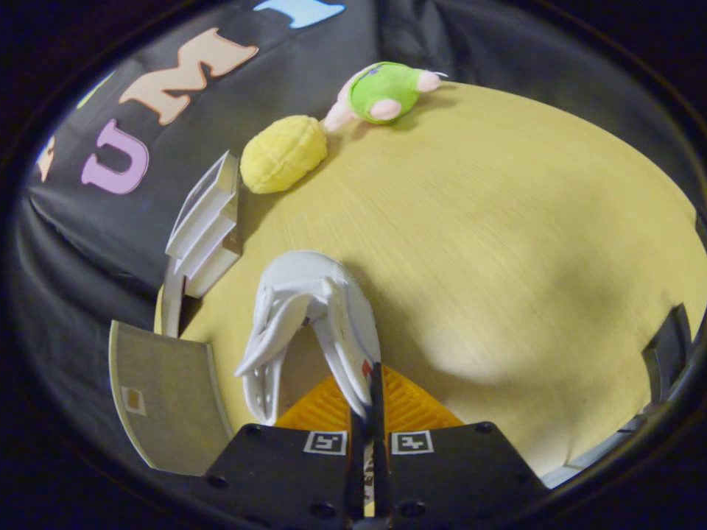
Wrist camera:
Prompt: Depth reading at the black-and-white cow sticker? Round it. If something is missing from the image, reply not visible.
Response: not visible

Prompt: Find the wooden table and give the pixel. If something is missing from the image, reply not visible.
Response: x=521, y=242

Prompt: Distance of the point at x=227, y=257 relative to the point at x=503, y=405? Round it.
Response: A string stretched from the point at x=503, y=405 to the point at x=227, y=257 would measure 17 inches.

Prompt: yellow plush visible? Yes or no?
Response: Yes

